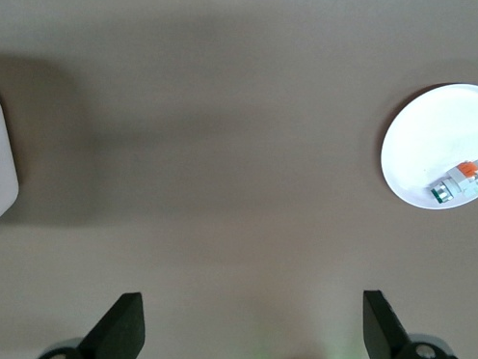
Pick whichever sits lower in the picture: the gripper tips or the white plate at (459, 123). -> The gripper tips.
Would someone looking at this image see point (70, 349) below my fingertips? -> Yes.
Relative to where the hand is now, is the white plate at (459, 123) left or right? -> Right.
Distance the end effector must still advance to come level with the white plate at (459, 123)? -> 354 millimetres.
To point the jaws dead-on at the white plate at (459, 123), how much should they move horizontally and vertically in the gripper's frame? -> Right by 263 millimetres; up by 73 millimetres.
